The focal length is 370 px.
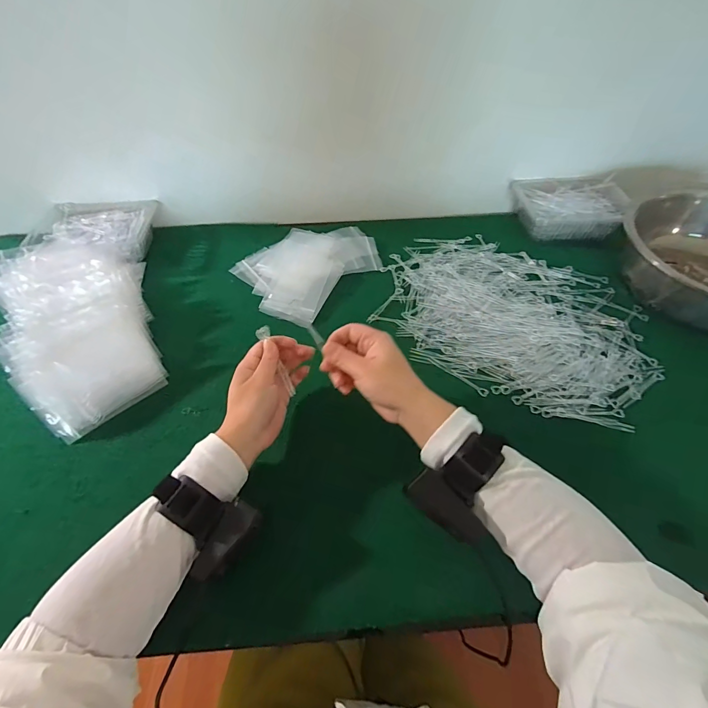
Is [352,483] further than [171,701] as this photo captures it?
No

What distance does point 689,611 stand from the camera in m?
0.24

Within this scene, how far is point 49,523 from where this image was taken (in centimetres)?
37.9

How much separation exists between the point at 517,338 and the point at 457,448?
23.4 cm

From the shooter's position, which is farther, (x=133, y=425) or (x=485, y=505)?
(x=133, y=425)

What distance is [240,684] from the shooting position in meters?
0.41

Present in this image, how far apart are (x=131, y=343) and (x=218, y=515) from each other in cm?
25.1

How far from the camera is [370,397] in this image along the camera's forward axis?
359 mm

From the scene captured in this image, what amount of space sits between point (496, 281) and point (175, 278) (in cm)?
50.0

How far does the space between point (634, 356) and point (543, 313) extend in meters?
0.12

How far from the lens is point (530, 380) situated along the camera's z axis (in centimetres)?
46.6

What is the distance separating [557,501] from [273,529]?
334mm

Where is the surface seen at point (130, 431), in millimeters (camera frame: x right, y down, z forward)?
(-260, 90, 433)

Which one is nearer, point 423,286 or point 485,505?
point 485,505

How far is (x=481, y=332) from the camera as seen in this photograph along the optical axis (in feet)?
1.67

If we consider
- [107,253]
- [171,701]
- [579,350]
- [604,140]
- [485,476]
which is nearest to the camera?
[485,476]

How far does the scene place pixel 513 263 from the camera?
596 millimetres

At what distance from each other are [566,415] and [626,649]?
9.95 inches

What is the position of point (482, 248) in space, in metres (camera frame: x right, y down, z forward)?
(0.216, -0.177, 0.623)

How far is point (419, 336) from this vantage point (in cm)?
51.4

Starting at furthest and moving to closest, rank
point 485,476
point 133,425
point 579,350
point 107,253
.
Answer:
point 107,253
point 579,350
point 133,425
point 485,476

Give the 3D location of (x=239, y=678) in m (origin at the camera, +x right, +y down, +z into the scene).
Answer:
(-0.128, 0.362, 0.415)

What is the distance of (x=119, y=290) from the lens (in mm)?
476
